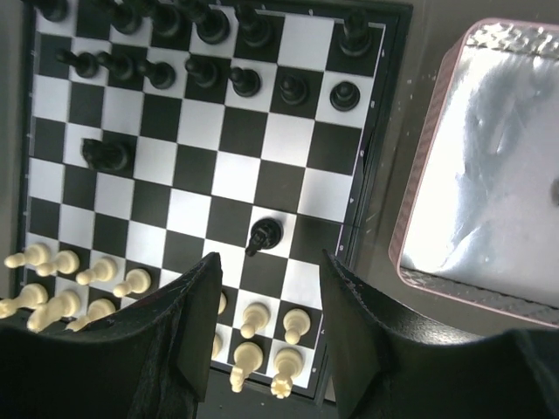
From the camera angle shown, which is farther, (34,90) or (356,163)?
(34,90)

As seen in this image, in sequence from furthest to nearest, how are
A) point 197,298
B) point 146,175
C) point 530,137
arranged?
point 146,175, point 530,137, point 197,298

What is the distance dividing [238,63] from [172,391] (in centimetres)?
23.8

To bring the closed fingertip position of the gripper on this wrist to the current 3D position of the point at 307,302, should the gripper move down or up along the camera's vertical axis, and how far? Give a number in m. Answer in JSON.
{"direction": "down", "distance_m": 0.052}

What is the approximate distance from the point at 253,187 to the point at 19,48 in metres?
0.27

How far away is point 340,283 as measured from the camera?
10.5cm

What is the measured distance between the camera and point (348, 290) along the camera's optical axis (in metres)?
0.10

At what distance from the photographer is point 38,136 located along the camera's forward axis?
30.4 cm

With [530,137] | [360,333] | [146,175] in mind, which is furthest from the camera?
[146,175]

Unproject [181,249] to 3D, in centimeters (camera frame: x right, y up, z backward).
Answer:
(-8.3, -3.1, -28.9)

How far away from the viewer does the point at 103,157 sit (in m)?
0.26

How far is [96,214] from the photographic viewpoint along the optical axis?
302 millimetres

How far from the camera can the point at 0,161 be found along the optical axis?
1.118 feet

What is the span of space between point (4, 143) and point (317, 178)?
31.6 centimetres

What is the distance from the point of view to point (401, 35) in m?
0.23

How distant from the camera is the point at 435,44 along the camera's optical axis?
0.25 meters

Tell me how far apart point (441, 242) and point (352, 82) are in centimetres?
13.9

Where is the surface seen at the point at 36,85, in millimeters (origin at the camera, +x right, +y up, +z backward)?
(-214, 112, -297)

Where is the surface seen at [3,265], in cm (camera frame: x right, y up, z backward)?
(-29.2, -5.6, -35.7)

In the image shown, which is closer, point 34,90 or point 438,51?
point 438,51

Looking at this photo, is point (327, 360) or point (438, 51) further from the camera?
point (327, 360)

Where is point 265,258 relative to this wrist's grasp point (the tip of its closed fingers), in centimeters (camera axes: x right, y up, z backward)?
(-0.7, -1.7, -12.6)

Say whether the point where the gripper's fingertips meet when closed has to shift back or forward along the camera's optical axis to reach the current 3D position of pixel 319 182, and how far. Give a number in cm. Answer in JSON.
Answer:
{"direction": "forward", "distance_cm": 11.0}

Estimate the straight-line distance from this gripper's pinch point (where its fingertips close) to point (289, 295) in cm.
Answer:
13.5

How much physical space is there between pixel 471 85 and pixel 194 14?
20.0cm

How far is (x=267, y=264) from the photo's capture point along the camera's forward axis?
0.28 m

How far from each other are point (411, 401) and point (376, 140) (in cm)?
21.2
